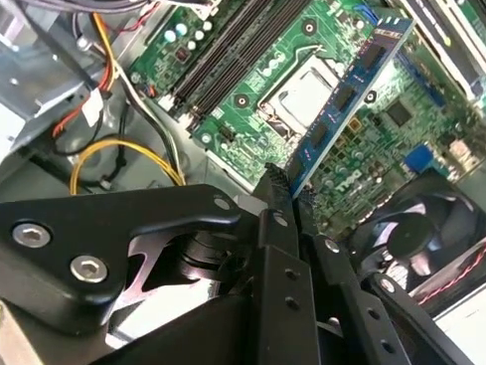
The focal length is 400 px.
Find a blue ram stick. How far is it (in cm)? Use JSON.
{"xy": [391, 32], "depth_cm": 14.3}
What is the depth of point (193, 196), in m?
0.111
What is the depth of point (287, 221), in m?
0.130
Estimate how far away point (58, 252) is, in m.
0.072
